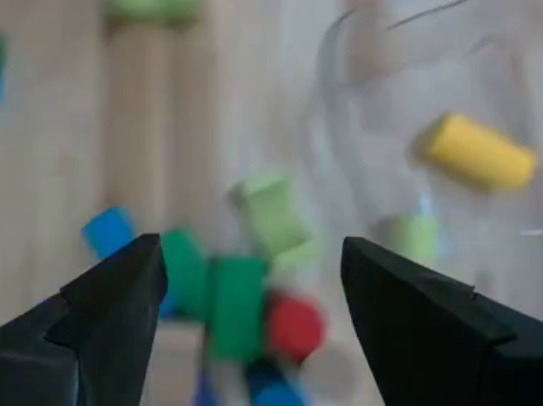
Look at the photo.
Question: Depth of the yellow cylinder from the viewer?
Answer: 28.9 centimeters.

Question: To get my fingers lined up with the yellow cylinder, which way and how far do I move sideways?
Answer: 15.2 centimeters to the right.

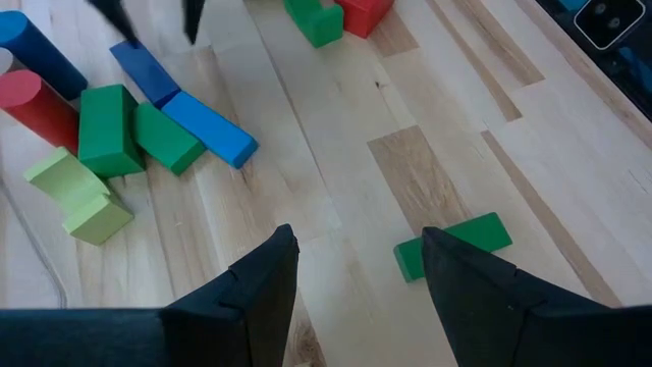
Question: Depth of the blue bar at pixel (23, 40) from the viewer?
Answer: 22.2 centimeters.

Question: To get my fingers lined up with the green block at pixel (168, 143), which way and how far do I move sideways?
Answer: 12.8 centimeters to the left.

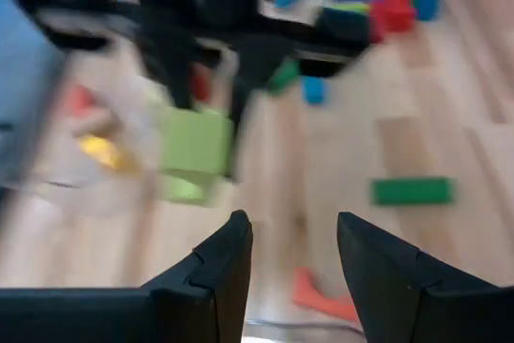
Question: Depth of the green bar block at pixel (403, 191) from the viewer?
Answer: 30.1 centimeters.

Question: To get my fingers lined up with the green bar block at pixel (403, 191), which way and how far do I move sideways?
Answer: 12.4 centimeters to the right.

